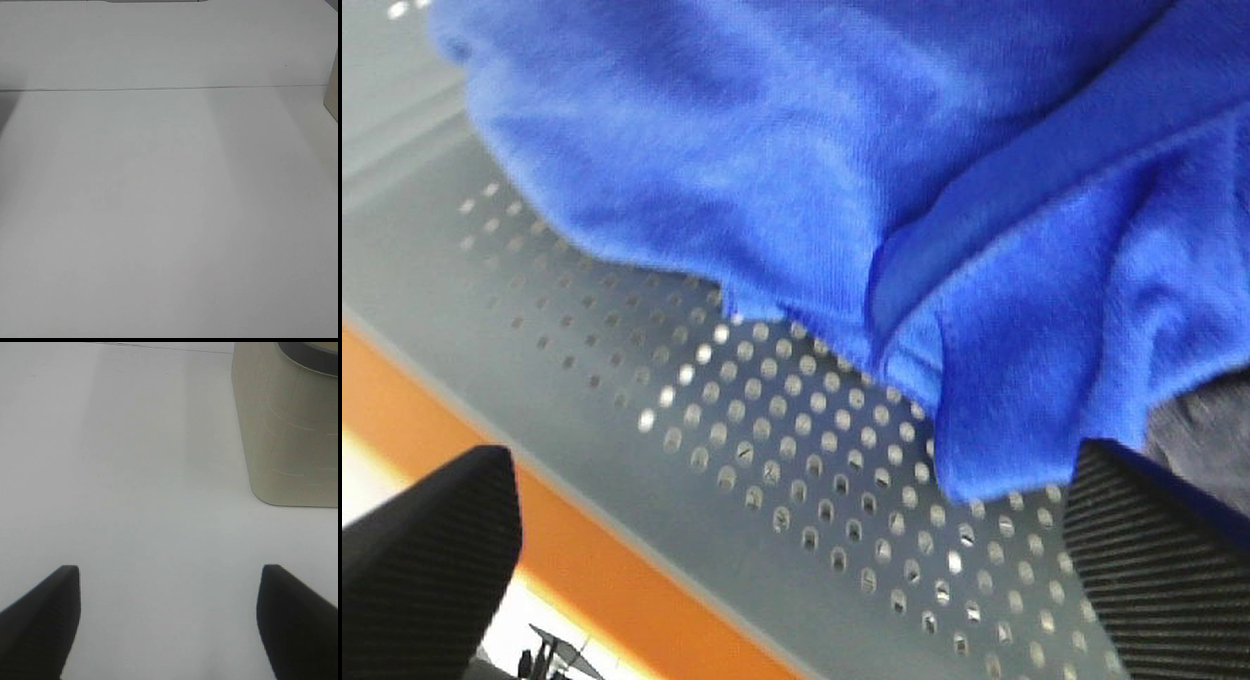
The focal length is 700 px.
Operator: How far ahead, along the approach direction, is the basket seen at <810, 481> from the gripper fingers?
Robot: About 84 mm
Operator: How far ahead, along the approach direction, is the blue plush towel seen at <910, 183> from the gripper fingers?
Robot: About 92 mm
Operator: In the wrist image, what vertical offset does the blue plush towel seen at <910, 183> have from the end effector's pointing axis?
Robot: Up by 36 mm
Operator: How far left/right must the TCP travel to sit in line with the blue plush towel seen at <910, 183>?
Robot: Right by 34 mm
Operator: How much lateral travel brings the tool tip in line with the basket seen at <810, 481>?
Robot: Right by 7 mm
